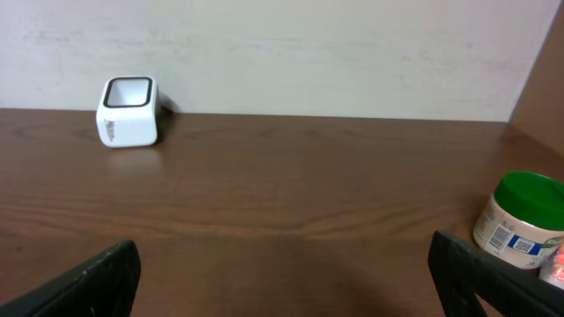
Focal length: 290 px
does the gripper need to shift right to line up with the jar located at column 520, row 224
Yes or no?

Yes.

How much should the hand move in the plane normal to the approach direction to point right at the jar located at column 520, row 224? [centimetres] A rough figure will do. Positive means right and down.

23, 10

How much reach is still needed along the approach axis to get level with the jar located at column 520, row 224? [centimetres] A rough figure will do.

15

